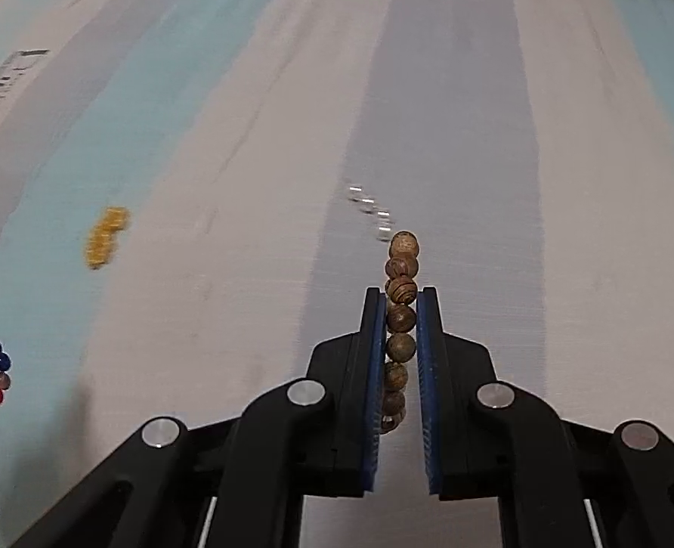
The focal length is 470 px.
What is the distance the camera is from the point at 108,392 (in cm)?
27.8

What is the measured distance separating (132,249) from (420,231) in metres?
0.212

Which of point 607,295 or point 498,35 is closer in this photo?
point 607,295

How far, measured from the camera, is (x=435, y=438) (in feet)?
0.238

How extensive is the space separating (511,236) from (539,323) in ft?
0.212

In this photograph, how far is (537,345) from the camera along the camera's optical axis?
0.857 ft

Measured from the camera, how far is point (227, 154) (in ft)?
1.195

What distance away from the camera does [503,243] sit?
296mm

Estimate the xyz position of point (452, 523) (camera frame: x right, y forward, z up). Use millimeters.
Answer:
(56, 224, -139)

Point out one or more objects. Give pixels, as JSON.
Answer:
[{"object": "brown wooden-bead bracelet", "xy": [402, 294]}]

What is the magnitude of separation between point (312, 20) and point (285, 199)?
25.3 centimetres

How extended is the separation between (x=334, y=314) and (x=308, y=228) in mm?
66

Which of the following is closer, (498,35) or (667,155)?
(667,155)

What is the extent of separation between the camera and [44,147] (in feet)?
1.324

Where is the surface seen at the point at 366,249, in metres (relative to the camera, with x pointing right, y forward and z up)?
(0.020, 0.306, 0.016)

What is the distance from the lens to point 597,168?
0.315 meters

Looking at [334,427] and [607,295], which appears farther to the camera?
[607,295]

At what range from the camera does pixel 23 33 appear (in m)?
0.561
